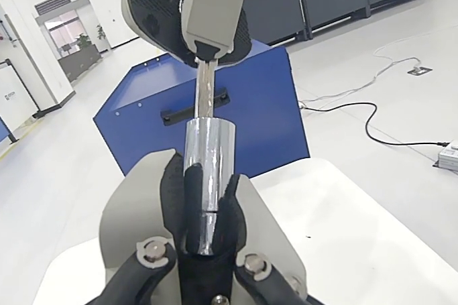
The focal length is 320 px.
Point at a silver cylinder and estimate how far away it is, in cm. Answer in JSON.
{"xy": [210, 137], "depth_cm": 11.9}
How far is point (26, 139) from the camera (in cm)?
493.2
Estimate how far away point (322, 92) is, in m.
2.531
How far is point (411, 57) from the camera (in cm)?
249.1
